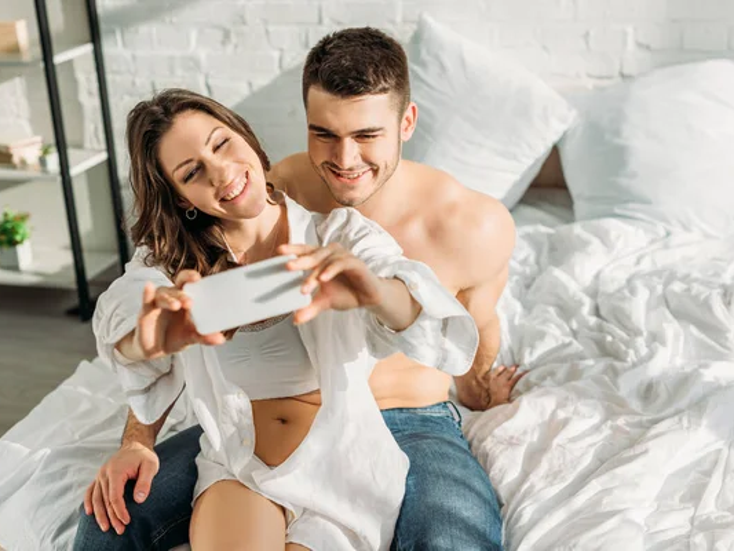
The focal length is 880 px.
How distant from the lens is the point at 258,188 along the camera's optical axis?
128 cm

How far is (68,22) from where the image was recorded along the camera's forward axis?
2898mm

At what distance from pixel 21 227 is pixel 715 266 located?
7.13 feet

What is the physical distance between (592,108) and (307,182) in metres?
1.16

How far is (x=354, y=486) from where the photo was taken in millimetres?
1230

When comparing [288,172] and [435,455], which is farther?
[288,172]

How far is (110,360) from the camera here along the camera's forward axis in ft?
3.86

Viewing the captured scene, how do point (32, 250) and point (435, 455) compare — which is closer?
point (435, 455)

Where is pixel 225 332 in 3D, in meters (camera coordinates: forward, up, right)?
(1.31, -0.08, -0.21)

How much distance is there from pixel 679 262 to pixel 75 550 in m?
1.48

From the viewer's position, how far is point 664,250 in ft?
6.99

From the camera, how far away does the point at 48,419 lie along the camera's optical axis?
5.61 feet

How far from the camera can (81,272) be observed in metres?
2.86

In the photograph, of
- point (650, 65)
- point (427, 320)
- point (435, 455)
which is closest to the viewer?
point (427, 320)

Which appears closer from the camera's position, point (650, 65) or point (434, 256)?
point (434, 256)

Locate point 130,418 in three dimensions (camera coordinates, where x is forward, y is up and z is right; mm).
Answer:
(1412, -227, -378)

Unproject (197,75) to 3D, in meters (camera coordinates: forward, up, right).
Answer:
(2.92, 0.66, -0.56)

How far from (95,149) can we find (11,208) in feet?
1.27

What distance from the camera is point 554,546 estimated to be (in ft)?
4.04

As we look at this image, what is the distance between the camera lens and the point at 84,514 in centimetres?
129

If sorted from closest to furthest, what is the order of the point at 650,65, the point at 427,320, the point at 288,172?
the point at 427,320
the point at 288,172
the point at 650,65

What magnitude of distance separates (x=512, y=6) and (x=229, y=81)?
3.09ft

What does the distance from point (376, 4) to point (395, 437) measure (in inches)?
66.6
